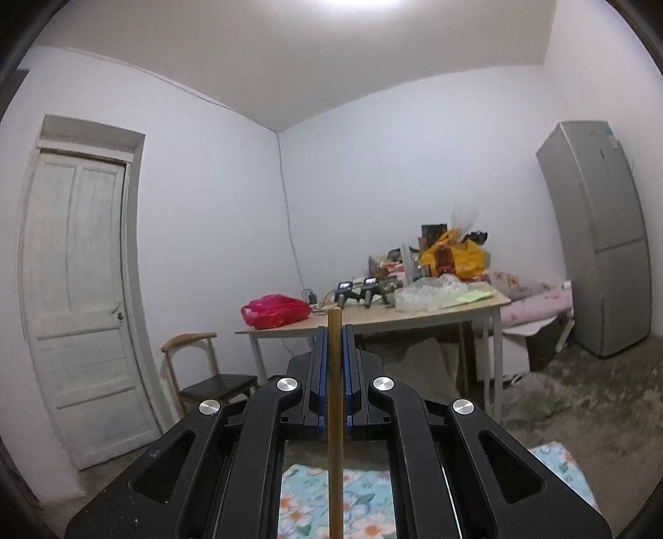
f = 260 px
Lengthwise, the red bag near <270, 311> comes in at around 12.1in.
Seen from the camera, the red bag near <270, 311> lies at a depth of 44.3in.
